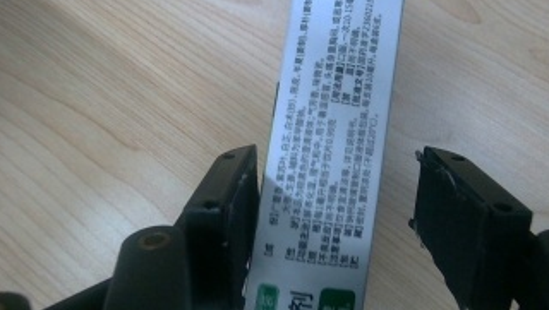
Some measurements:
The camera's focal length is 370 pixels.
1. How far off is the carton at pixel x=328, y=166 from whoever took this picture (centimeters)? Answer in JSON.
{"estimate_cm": 8.5}
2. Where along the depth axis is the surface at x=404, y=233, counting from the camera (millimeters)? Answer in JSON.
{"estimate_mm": 173}
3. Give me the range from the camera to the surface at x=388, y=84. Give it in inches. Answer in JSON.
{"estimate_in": 3.4}
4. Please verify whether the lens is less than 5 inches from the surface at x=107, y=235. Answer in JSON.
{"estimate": false}
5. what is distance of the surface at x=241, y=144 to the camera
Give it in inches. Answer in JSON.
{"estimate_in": 7.1}
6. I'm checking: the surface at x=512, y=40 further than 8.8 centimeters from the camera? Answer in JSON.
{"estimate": true}
